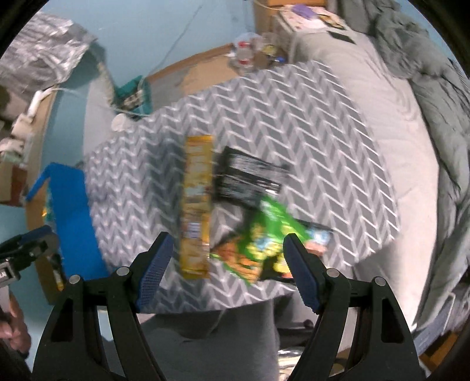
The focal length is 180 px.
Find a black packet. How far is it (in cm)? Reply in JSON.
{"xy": [250, 178], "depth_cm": 24.8}
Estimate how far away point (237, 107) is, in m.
0.295
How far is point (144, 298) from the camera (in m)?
0.065
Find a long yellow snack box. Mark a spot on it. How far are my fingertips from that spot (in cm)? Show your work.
Where the fingertips would meet: at (229, 239), depth: about 12.9 cm
Long yellow snack box: at (196, 205), depth: about 25.5 cm
Ahead = object depth - fingertip depth = 25.5 - 12.9 = 12.6 cm
Right of the fingertips: about -4.6 cm
Down from the fingertips: about -1.5 cm
Total distance = sqrt(ahead^2 + right^2 + down^2) = sqrt(12.6^2 + (-4.6)^2 + (-1.5)^2) = 13.5 cm
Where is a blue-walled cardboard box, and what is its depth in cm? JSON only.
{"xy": [73, 211], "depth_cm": 27.4}
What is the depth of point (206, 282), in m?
0.266
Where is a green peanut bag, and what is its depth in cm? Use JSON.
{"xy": [264, 237], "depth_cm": 19.9}
